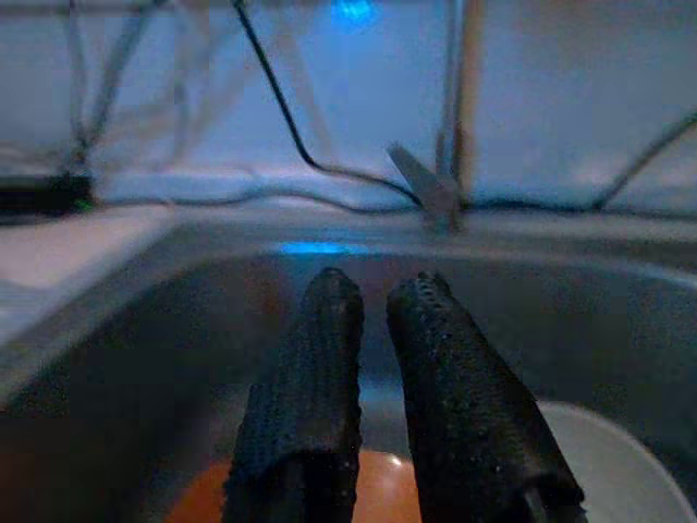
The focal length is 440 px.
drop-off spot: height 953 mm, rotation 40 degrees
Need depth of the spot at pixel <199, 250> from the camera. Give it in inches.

15.6

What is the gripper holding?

The gripper doesn't appear to be holding anything.

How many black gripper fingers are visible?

Two black gripper fingers are visible.

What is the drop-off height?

The drop-off height is 953 mm.

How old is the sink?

The photo can't show how old the sink is.

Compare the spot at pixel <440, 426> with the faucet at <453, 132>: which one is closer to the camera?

spot at pixel <440, 426>

